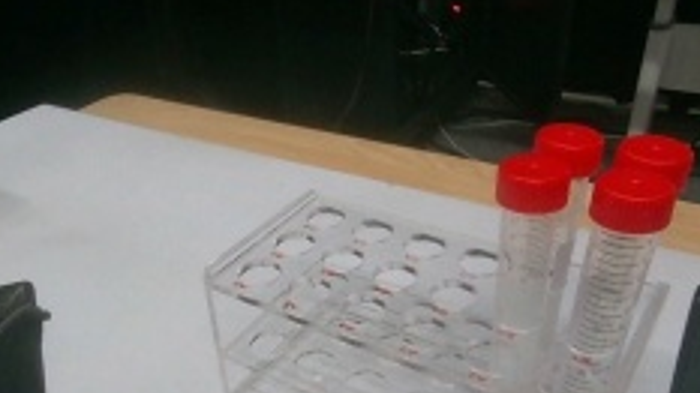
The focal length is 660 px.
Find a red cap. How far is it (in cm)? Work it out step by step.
Location: (533, 175)
Edges: (497, 183), (569, 183)
Apparent span = 569 − 497 = 72 px
Physical span ≈ 2.0 cm
Depth = focal length × physical span ÷ apparent span = 660 × 2.0 ÷ 72 = 18.3 cm
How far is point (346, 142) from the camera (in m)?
0.570
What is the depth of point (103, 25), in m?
1.559
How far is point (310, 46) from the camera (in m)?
1.567
